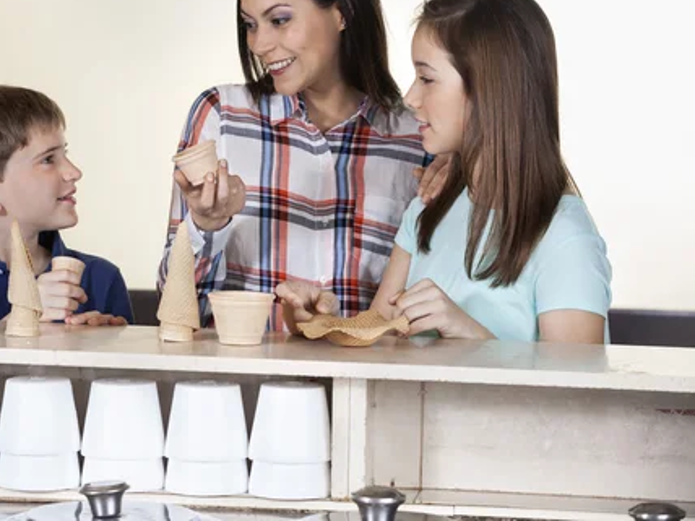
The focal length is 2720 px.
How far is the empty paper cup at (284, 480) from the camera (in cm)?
265.9
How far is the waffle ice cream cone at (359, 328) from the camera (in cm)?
273.2
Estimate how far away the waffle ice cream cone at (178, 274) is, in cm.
275.9
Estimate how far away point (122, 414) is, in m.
2.677
